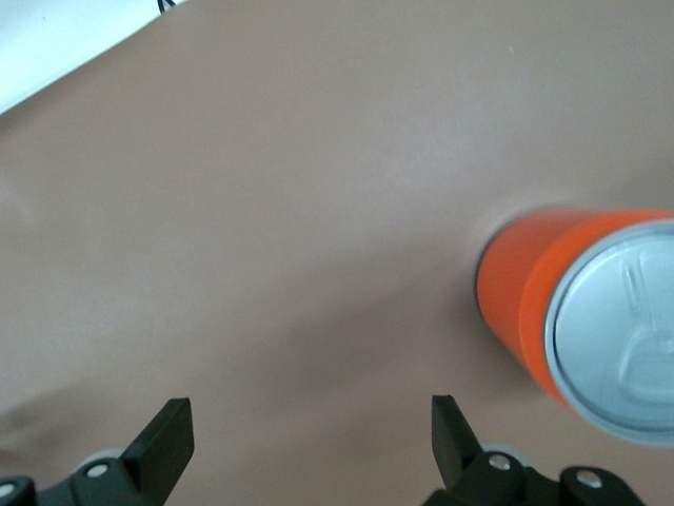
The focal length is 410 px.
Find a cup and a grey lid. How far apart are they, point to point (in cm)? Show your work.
Cup: pixel (576, 281), depth ~ 29.7 cm
Grey lid: pixel (609, 322), depth ~ 29.7 cm
Difference in the image plane ~ 3.8 cm
Depth difference = 29.7 - 29.7 = 0.0 cm
Distance = sqrt(difference in the image plane**2 + depth difference**2) = sqrt(3.8**2 + 0.0**2) = 3.8 cm
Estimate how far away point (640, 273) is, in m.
0.289
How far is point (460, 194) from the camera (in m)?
0.495
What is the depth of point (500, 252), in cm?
44.0
